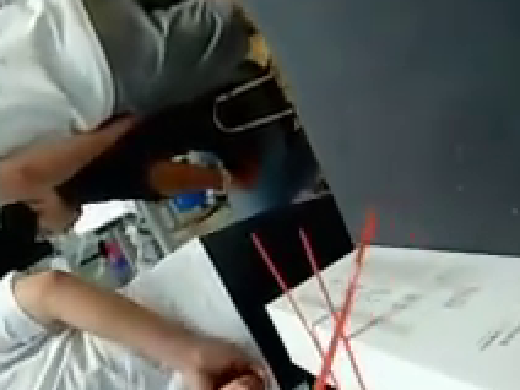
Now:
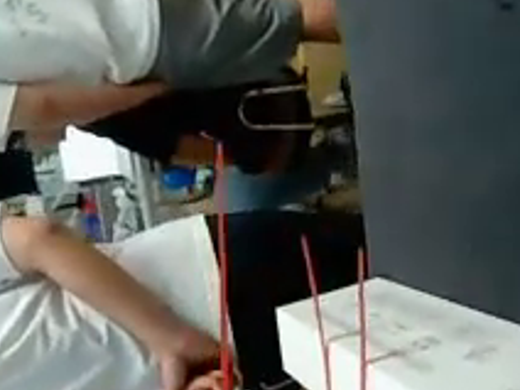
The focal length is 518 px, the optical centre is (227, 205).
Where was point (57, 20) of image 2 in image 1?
[10, 90]
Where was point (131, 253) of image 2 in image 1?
[139, 284]
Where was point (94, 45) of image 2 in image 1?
[53, 102]
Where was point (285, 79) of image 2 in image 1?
[250, 75]
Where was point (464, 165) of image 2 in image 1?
[397, 112]
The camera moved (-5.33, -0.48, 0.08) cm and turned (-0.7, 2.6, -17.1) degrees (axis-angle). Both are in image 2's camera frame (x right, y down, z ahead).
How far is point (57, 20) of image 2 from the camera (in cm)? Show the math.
Same point in image 1: (10, 90)
Lens distortion: too large to triangulate
Depth by eye ≈ 90.9 cm
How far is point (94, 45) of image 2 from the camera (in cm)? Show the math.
Same point in image 1: (53, 102)
Lens distortion: too large to triangulate
Depth by eye ≈ 95.8 cm
